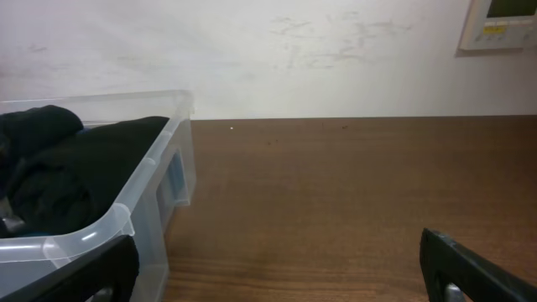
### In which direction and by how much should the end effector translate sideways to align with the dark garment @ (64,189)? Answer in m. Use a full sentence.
Lining my fingers up with the dark garment @ (64,189) takes a sideways move of 0.146 metres to the left.

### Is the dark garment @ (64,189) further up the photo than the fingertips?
Yes.

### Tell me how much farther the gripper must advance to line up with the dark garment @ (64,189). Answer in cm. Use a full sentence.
Along the tool axis, the dark garment @ (64,189) sits beyond the tool tip by 9.2 centimetres.

